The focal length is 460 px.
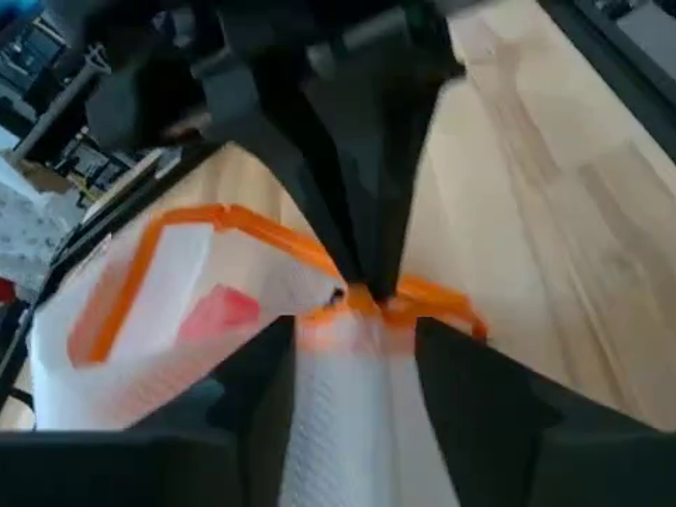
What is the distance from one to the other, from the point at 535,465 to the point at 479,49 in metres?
0.326

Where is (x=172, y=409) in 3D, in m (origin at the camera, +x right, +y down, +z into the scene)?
(-0.023, 0.022, 0.062)

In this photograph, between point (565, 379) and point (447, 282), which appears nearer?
point (565, 379)

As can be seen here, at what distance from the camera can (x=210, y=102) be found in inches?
5.75

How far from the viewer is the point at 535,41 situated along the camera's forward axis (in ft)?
0.963

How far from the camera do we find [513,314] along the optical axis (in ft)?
0.663

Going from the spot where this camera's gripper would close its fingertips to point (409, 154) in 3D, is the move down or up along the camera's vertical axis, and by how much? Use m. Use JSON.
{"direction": "up", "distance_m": 0.052}

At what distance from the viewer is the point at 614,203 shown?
7.90 inches

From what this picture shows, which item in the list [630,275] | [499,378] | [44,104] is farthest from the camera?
[44,104]

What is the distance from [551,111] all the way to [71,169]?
3.635 ft

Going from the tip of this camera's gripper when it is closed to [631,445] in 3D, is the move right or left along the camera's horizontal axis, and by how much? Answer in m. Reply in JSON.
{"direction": "right", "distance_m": 0.023}

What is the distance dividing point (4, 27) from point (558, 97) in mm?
967

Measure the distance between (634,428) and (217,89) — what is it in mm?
137

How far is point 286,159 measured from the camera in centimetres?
14.7

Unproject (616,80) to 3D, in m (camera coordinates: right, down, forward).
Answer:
(0.141, -0.088, 0.237)

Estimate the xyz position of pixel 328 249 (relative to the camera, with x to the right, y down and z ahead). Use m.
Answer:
(-0.003, -0.001, 0.156)

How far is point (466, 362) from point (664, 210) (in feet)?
0.510

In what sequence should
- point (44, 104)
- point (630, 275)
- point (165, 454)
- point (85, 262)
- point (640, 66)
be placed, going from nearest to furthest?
point (165, 454), point (630, 275), point (640, 66), point (85, 262), point (44, 104)

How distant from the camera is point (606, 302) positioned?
0.181 metres

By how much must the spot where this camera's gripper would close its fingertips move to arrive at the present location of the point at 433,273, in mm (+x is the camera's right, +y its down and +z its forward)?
(45, -9, 133)

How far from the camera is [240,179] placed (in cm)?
47.4

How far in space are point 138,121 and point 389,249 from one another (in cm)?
10.1

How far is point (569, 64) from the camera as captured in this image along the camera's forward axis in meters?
0.264

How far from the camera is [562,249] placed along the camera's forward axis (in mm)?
204

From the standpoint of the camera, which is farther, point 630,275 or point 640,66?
point 640,66

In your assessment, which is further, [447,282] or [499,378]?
[447,282]

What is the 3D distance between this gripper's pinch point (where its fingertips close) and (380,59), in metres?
0.073
